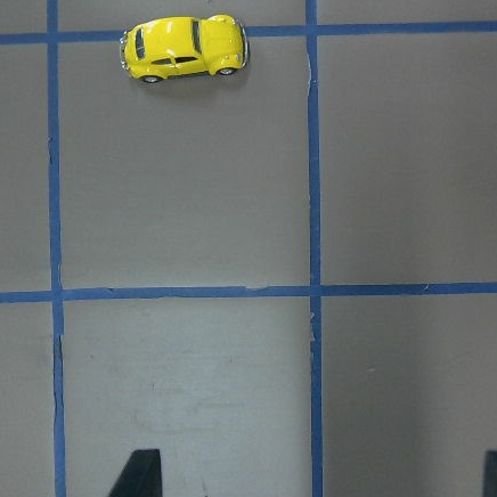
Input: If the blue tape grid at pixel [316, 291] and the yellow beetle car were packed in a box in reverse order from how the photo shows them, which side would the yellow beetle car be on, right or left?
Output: right
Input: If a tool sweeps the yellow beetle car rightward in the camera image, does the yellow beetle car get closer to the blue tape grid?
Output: yes
